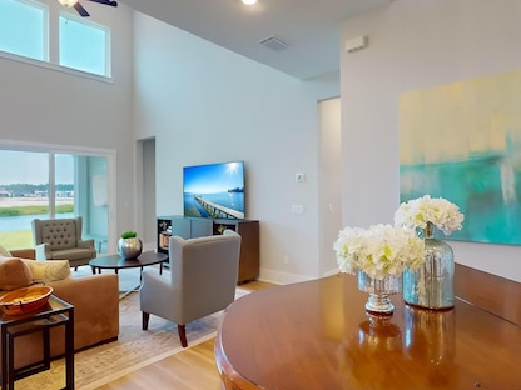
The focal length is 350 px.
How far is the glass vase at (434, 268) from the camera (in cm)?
125.7
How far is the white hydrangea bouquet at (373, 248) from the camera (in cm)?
112.2
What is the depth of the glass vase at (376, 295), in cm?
119.9
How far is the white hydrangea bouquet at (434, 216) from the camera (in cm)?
129.8
